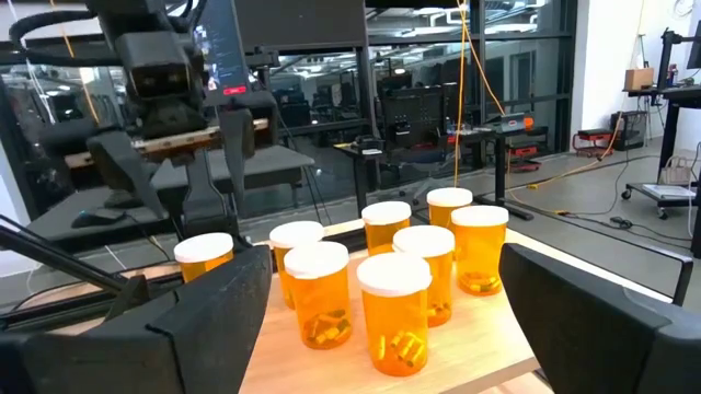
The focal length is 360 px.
(1) The spot at (322, 67) or the spot at (487, 332), which one's closer?
Solution: spot at (487, 332)
(2) Please identify which of the spot at (282, 165) and the spot at (675, 175) is nearest the camera.
Solution: spot at (282, 165)
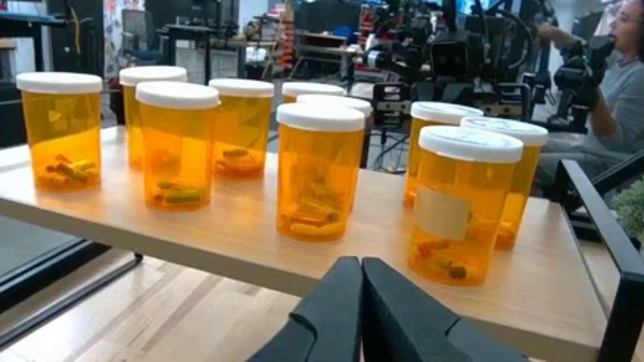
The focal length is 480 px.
(3) The spot at (324, 150) or the spot at (102, 189), which one's closer?
Solution: spot at (324, 150)
(4) Please identify which of the spot at (332, 142) and the spot at (192, 178) is nearest the camera.
Solution: spot at (332, 142)
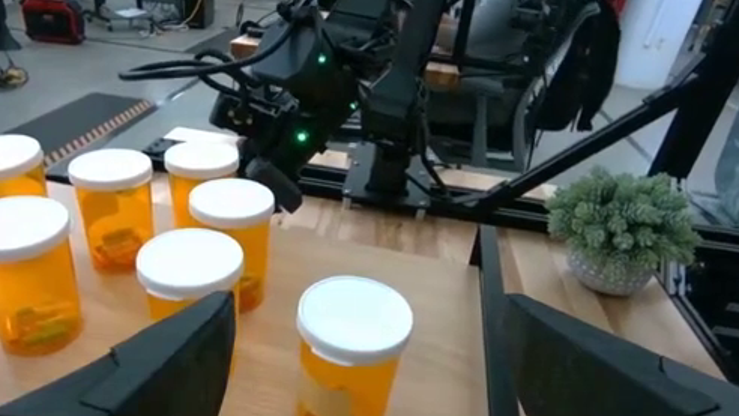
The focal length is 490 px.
(5) The spot at (105, 3) or the spot at (217, 272), which one's closer?
Solution: spot at (217, 272)
(6) Please identify which of the spot at (392, 311) and the spot at (640, 323) is nearest the camera.
Solution: spot at (392, 311)
